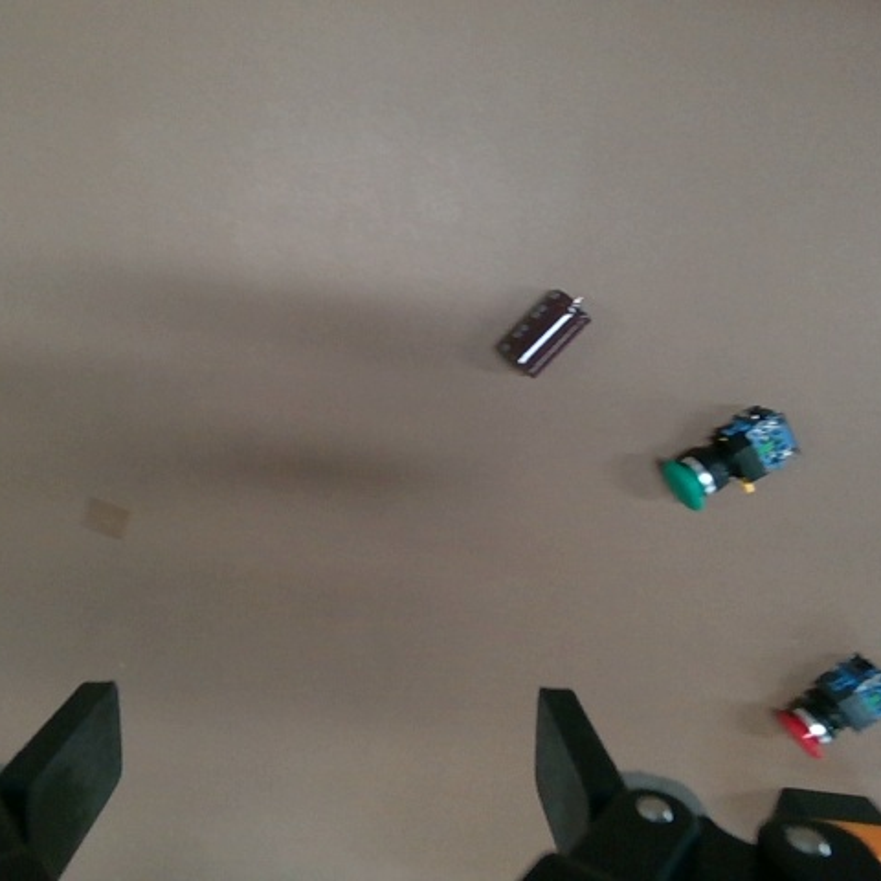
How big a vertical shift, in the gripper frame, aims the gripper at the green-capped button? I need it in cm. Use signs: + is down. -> -1.2
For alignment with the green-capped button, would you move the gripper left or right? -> right
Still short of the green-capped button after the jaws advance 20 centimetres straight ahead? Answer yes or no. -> yes
